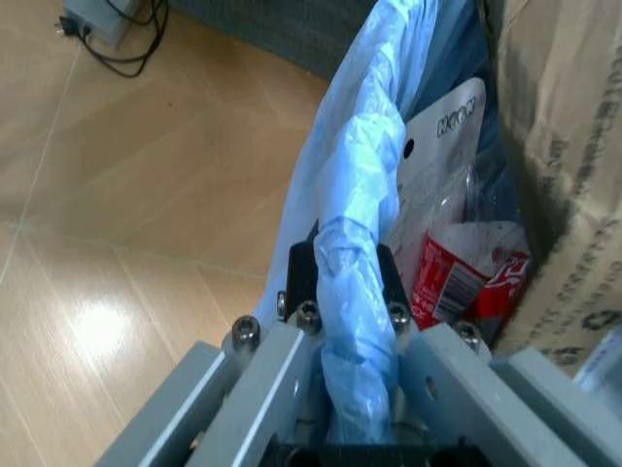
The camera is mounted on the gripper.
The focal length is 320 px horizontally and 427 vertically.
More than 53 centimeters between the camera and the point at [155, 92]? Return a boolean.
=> true
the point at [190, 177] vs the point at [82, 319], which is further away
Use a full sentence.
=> Comparing the point at [82, 319] and the point at [190, 177], the more distant object is the point at [190, 177].
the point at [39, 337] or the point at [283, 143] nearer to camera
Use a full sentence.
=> Looking at the point at [39, 337] and the point at [283, 143], what sits nearer the lens is the point at [39, 337].
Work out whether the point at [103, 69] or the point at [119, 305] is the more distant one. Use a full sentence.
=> Of the point at [103, 69] and the point at [119, 305], the one farther from the camera is the point at [103, 69].
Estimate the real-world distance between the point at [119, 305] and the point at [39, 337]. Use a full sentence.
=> As the crow flies, the point at [119, 305] to the point at [39, 337] is 16.5 centimeters.
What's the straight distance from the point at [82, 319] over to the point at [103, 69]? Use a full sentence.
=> Measured in 3D, the distance from the point at [82, 319] to the point at [103, 69] is 54.6 centimeters.
